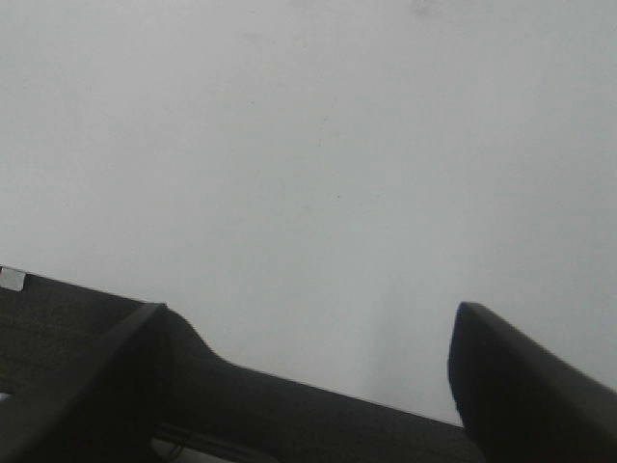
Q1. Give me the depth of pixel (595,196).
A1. 0.338 m

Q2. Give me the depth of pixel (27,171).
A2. 0.378 m

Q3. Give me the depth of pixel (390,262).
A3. 0.333 m

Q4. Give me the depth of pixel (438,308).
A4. 0.321 m

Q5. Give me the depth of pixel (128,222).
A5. 0.358 m

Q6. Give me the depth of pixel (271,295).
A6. 0.332 m

